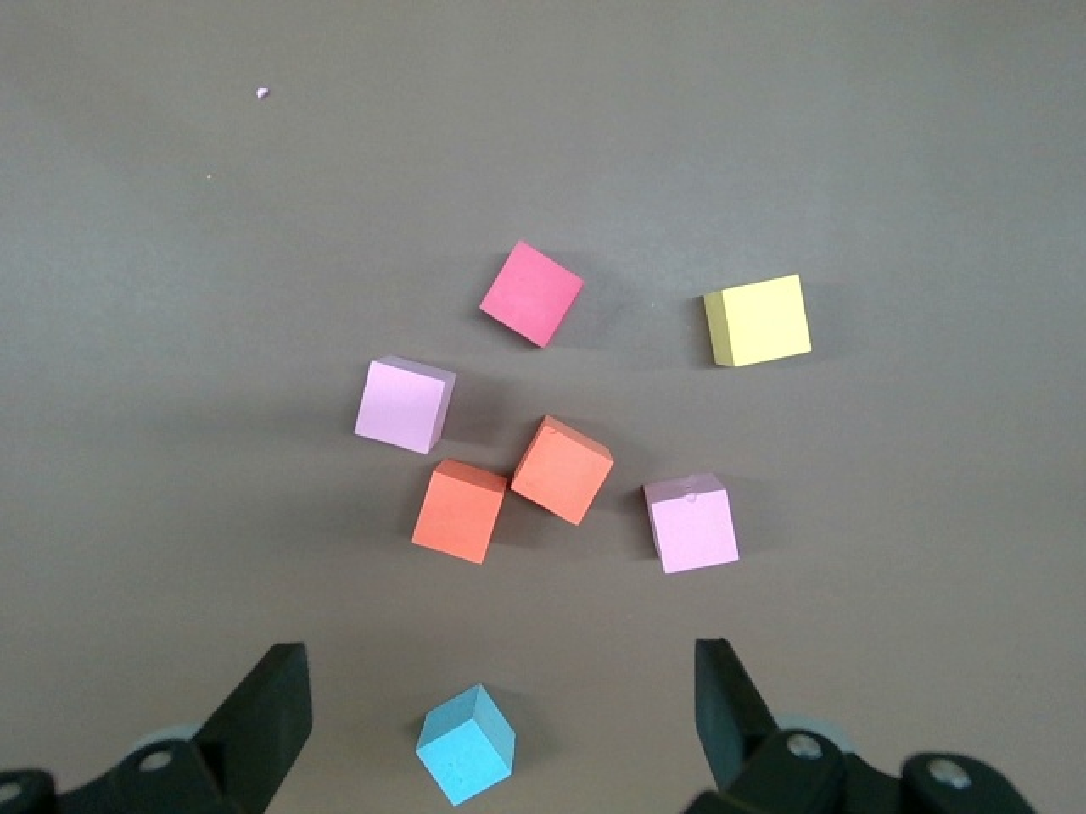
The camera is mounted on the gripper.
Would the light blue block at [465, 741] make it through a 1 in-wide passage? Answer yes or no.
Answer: no
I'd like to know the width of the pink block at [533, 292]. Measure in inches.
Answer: Maybe 2.3 in.
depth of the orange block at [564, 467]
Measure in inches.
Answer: Maybe 20.1 in.
